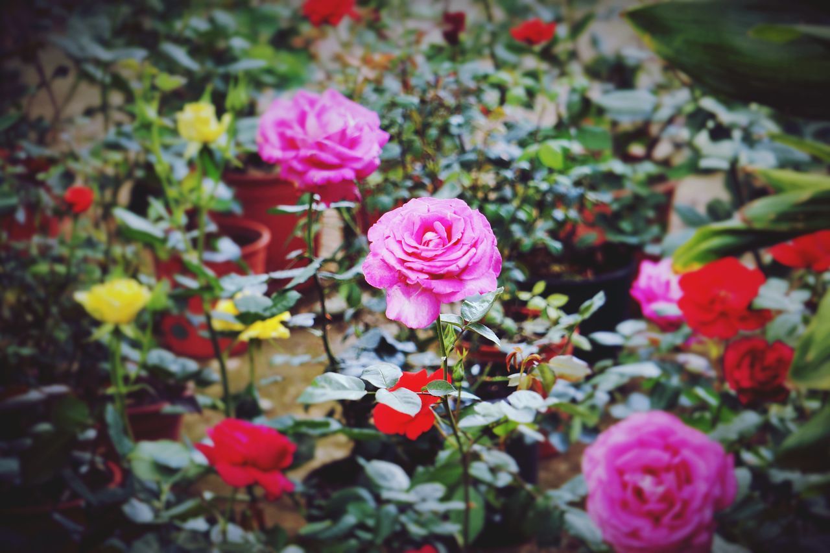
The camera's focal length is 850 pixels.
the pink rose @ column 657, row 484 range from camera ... 0.661 metres.
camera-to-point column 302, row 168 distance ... 0.608 metres.
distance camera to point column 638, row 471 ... 0.670 metres.
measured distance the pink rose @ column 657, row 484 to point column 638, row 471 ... 0.017 metres.
